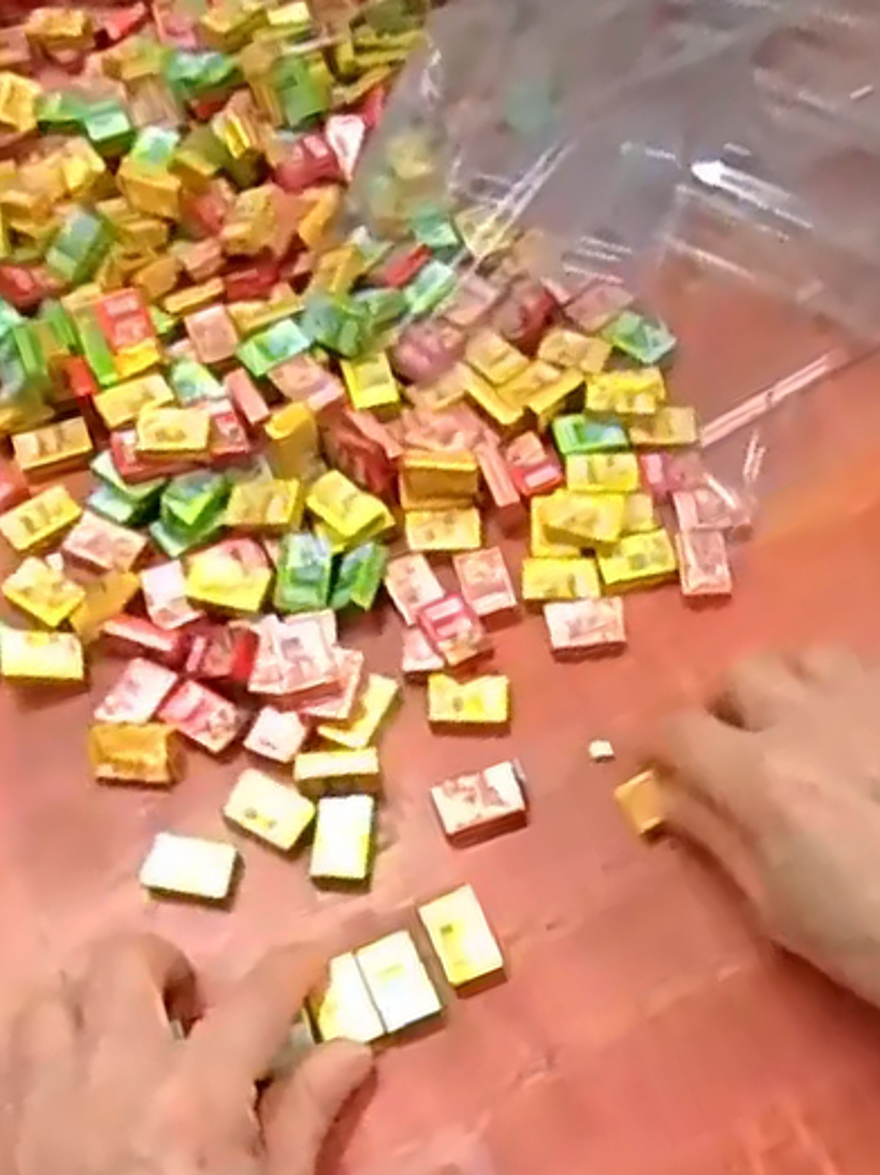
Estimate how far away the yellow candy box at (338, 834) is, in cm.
41.3
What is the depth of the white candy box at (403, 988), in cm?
39.1
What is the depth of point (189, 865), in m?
0.40
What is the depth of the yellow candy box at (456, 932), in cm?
39.7
